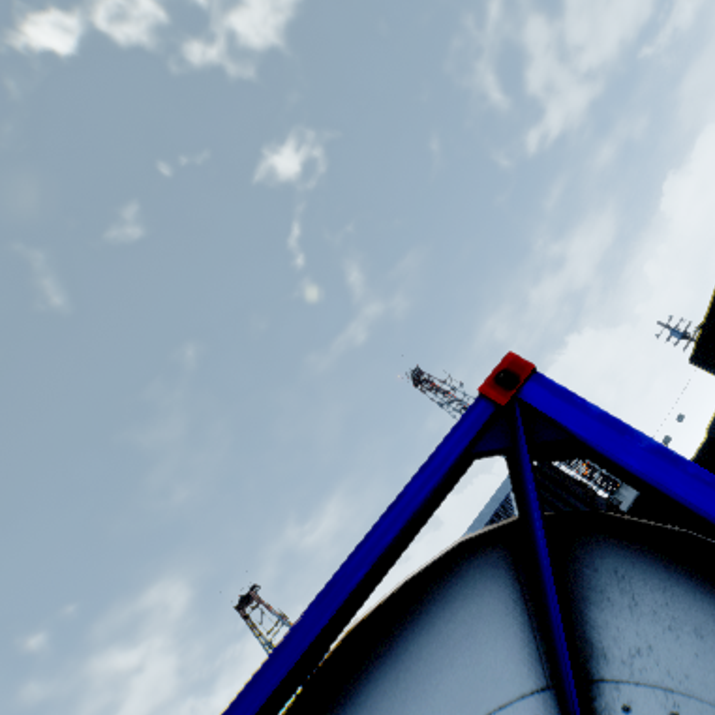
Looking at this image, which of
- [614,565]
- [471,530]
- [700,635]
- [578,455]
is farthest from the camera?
[471,530]

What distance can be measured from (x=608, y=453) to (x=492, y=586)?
2.11 ft

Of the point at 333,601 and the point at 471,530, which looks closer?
the point at 333,601

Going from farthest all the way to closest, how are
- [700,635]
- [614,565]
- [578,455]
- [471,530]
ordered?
[471,530] > [578,455] > [614,565] > [700,635]

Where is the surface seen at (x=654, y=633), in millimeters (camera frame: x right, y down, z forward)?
(981, 908, 1885)

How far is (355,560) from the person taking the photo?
7.15 feet

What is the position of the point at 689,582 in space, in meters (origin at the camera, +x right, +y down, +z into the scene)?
(1.16, 0.78, 1.97)

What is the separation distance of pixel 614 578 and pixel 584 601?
0.14 meters

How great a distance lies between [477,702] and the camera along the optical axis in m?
1.93

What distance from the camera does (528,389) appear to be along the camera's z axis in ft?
7.55

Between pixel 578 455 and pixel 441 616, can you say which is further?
pixel 578 455

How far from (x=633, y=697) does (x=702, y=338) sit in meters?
33.2

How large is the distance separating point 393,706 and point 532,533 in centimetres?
73

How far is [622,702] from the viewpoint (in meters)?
1.78

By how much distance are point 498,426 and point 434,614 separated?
721 millimetres

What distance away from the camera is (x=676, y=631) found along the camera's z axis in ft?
6.14

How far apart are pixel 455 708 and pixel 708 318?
1252 inches

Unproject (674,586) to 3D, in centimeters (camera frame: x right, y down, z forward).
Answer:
(110, 79, 197)

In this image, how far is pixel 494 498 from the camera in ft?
10.2

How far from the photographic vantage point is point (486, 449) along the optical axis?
7.50 ft

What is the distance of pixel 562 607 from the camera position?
1922 mm

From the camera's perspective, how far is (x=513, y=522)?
2.33 m
